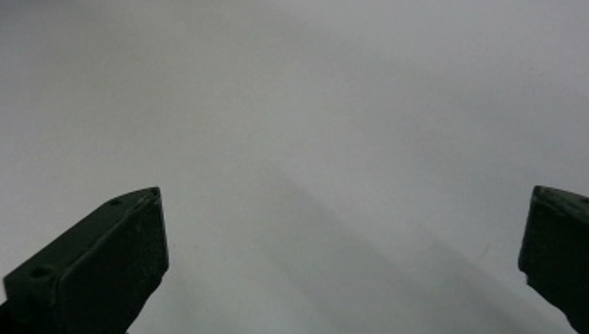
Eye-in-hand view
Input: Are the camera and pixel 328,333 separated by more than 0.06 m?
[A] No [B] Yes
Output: [B]
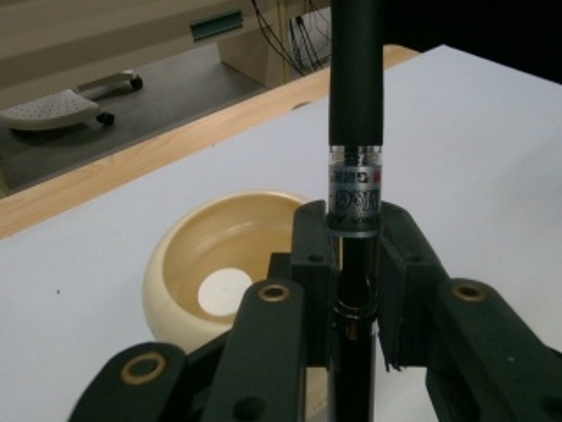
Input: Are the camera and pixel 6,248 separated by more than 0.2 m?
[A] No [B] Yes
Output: [B]
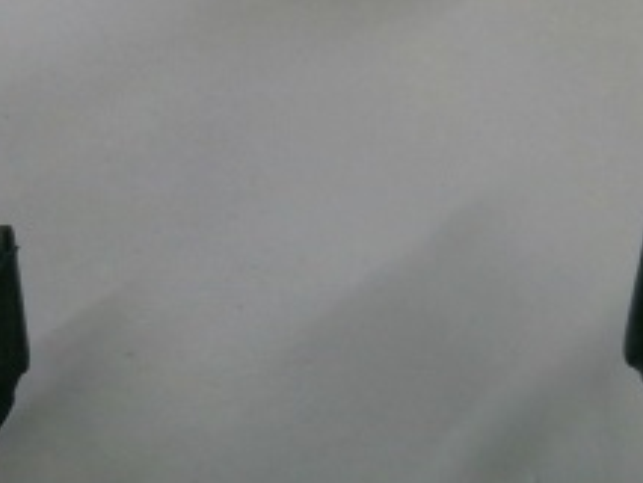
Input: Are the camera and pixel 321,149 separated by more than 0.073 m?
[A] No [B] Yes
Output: [B]
